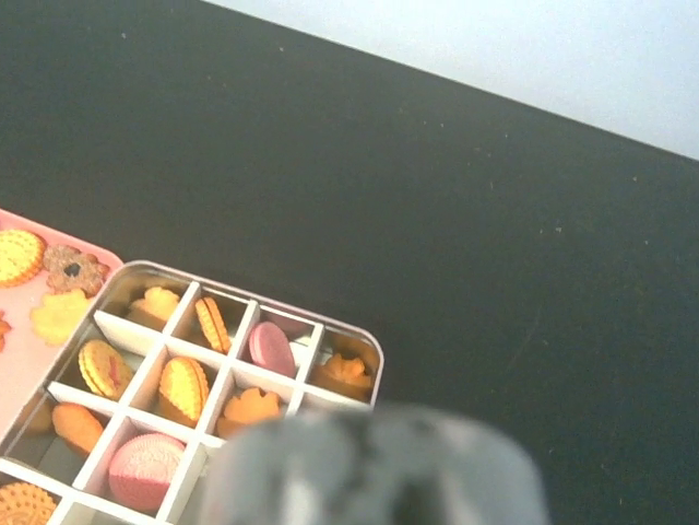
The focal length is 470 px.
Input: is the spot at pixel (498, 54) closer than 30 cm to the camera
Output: no
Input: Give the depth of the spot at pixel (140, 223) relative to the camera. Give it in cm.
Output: The camera is 38.6 cm from the spot at pixel (140, 223).
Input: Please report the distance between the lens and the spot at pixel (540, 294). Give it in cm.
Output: The camera is 40.7 cm from the spot at pixel (540, 294).
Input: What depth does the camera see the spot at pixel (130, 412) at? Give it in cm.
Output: The spot at pixel (130, 412) sits about 25.9 cm away.
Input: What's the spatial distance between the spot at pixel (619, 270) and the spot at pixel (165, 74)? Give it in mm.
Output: Around 492 mm, point to point.
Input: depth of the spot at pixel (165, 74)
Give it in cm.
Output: Close to 49.5 cm.
